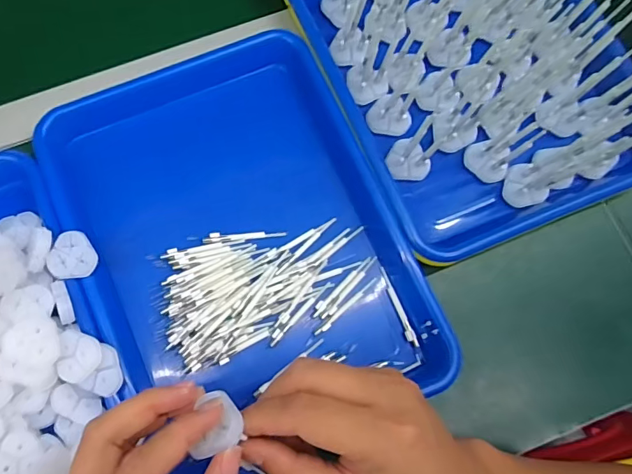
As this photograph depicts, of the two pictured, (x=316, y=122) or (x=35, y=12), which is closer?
(x=316, y=122)

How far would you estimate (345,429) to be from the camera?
22.2 cm

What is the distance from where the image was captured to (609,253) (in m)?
0.441

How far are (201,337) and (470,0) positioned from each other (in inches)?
15.12

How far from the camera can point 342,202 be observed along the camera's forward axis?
0.402m

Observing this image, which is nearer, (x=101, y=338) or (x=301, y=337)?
(x=101, y=338)

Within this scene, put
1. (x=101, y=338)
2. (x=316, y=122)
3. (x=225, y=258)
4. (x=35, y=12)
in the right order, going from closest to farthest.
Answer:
(x=101, y=338) < (x=225, y=258) < (x=316, y=122) < (x=35, y=12)

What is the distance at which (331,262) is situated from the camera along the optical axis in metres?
0.388

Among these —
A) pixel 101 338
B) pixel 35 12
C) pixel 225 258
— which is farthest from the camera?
pixel 35 12

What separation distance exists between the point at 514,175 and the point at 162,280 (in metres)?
0.308

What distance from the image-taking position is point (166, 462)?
0.673 feet

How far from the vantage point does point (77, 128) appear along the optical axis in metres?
0.368

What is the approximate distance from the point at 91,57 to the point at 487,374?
70.2 centimetres

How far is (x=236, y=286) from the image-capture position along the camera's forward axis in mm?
354

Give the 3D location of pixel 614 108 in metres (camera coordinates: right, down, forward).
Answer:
(0.236, -0.101, 0.424)

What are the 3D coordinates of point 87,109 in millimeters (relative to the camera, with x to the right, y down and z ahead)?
(-197, -108, 372)

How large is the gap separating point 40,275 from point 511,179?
39.5 centimetres

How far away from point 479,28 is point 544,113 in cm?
9.7

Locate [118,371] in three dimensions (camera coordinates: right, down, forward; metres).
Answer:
(-0.143, 0.097, 0.301)

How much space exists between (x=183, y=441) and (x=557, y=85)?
431 millimetres

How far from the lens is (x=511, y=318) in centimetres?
41.5

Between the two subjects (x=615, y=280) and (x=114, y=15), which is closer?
(x=615, y=280)

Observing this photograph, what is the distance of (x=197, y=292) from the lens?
345 mm
